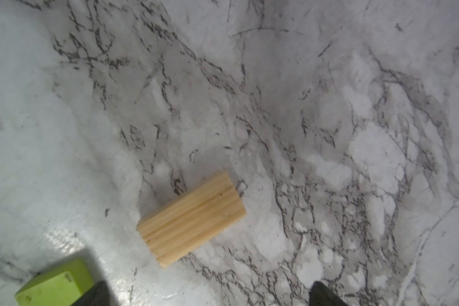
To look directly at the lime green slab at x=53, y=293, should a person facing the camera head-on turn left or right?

right

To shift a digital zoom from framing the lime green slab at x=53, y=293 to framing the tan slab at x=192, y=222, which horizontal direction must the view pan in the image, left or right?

right

